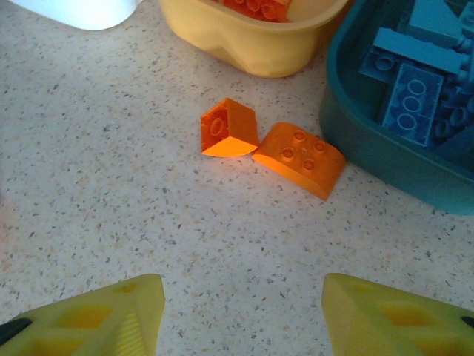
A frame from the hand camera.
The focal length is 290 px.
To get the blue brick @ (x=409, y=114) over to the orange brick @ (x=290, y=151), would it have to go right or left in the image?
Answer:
left
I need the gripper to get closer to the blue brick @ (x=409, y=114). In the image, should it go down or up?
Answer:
up
